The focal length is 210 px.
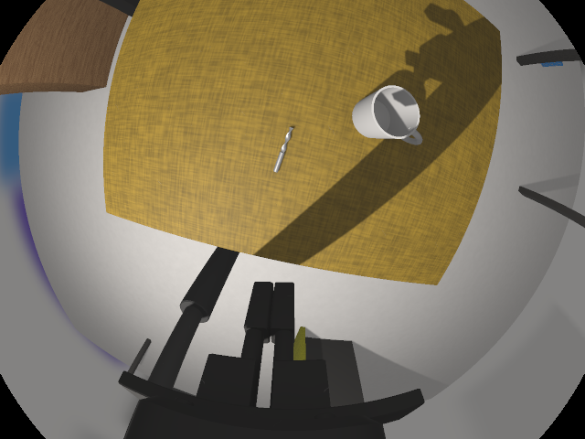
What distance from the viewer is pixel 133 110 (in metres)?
0.302

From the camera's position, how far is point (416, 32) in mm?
232

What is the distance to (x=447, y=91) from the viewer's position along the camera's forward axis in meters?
0.274

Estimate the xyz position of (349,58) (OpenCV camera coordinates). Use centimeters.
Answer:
(9.9, -27.9, 27.2)

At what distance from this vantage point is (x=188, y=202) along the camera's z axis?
37.9cm

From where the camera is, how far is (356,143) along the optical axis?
33.0 centimetres

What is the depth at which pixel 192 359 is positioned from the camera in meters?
1.944

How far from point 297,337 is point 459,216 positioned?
1.587 metres

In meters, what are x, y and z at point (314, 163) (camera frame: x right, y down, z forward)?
(0.039, -0.098, 0.346)

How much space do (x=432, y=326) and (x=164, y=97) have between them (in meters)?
2.574

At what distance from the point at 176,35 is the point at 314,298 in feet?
5.165

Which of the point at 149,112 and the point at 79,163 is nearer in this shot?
the point at 149,112

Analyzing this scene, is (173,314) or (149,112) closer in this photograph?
(149,112)

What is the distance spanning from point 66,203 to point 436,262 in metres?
2.860

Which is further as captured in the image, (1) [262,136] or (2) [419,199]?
(2) [419,199]

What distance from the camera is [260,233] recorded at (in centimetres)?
39.9

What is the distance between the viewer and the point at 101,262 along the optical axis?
4.710 ft
